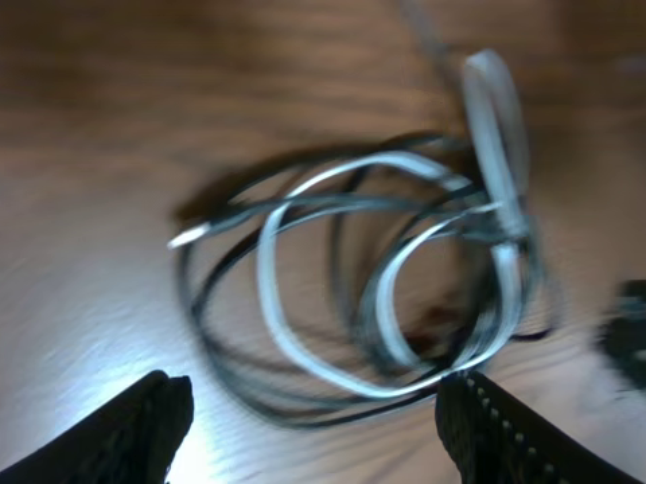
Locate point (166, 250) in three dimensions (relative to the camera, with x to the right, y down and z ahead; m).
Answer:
(-0.068, 0.004, 0.189)

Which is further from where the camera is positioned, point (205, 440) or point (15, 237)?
point (205, 440)

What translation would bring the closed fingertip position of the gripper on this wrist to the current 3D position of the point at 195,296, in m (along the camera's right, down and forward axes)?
(-0.056, -0.009, 0.103)

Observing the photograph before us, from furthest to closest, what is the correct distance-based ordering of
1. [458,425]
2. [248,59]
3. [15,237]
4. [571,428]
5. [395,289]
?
1. [571,428]
2. [395,289]
3. [248,59]
4. [15,237]
5. [458,425]

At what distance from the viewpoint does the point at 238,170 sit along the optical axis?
7.81 inches

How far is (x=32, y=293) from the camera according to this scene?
0.169 metres

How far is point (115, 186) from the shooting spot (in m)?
0.177

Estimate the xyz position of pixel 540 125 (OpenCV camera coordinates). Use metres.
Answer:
(0.139, -0.074, 0.280)

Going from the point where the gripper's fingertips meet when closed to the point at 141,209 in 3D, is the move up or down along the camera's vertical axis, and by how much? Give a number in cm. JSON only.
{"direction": "up", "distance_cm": 4.8}

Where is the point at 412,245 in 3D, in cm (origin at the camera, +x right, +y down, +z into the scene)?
(4.9, 0.2, 24.0)

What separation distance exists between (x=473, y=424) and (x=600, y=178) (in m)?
0.298

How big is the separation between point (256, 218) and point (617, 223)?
284mm

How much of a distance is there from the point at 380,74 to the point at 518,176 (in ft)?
0.387

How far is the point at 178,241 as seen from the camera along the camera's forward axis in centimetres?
19.1

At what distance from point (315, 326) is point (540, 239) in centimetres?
17.1

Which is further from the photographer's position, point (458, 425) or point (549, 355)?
point (549, 355)

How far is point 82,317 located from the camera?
0.178 m

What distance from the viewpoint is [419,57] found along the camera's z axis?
23.2 centimetres

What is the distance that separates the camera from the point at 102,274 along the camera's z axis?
0.179 metres

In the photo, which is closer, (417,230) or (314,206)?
(314,206)

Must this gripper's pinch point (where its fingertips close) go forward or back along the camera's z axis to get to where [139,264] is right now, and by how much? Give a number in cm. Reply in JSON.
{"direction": "forward", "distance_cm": 9.0}

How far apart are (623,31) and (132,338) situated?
364mm

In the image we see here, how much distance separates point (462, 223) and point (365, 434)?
0.135 meters

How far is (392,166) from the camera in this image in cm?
23.5

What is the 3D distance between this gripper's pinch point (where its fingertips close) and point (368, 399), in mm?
168

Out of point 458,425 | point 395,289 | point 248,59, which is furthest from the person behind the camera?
point 395,289

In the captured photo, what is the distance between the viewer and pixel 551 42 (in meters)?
0.273
